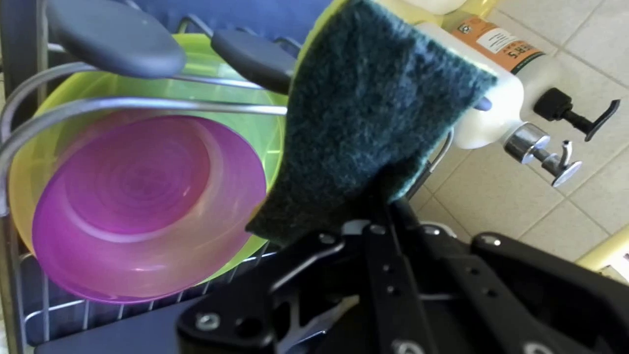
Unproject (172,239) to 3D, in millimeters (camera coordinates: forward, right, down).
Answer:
(262, -105, 45)

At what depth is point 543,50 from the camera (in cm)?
38.4

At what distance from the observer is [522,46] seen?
0.354 m

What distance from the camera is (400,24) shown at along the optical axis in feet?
0.368

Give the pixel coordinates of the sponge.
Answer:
(366,108)

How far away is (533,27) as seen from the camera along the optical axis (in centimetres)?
39.1

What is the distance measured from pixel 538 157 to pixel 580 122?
6.9 cm

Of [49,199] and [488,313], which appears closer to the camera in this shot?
[488,313]

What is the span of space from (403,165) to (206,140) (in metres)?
0.148

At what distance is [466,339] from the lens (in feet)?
0.269

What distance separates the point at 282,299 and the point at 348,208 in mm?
71

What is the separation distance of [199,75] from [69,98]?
5.9cm

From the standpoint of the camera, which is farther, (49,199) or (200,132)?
(200,132)

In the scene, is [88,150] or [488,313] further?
[88,150]

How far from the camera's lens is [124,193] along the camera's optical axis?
0.752 ft

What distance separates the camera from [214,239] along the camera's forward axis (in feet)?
0.867

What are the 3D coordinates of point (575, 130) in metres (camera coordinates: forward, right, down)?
(0.360, 0.258, -0.048)

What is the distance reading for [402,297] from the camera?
0.086 metres
